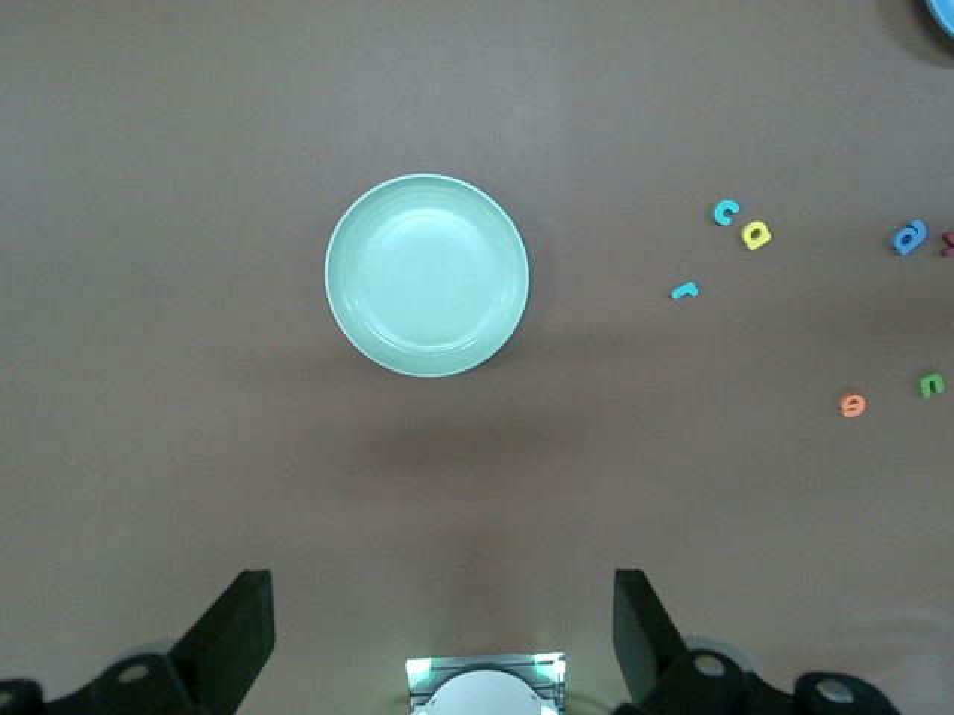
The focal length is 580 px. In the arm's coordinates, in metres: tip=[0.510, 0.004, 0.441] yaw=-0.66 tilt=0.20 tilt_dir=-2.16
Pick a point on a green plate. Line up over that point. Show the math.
Green plate: pixel (425, 264)
Spot straight below the gripper: (464, 301)
Gap right in the image ≈ -0.039 m
Gap up in the image ≈ 0.038 m
Image right, in the arm's axes = (cos(yaw), sin(yaw)) = (cos(-0.66), sin(-0.66)) = (0.790, -0.613)
Image up, in the arm's axes = (-sin(yaw), cos(yaw)) = (0.613, 0.790)
Move = gap right × image right + gap up × image up = -0.039 × (0.790, -0.613) + 0.038 × (0.613, 0.790) = (-0.008, 0.054) m
Target = tip + move = (0.510, 0.004) + (-0.008, 0.054) = (0.502, 0.058) m
Length of the move = √((-0.008)² + 0.054²) = 0.055 m
Lined up before moving (within 0.02 m)? 0.055 ≥ 0.02, so no
